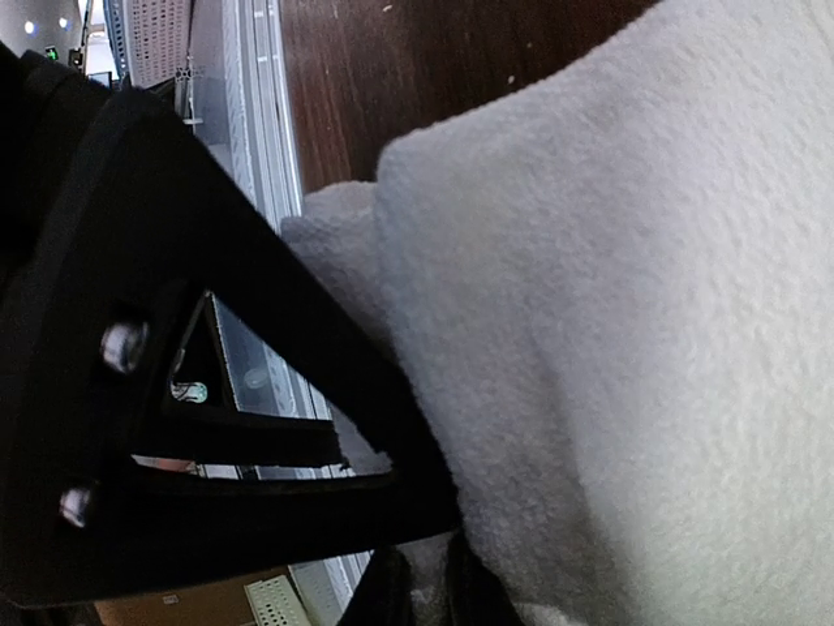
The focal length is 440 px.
How far is the towel near (589, 261) from my fingertips (centimetres)? Digits only.
Answer:
7.4
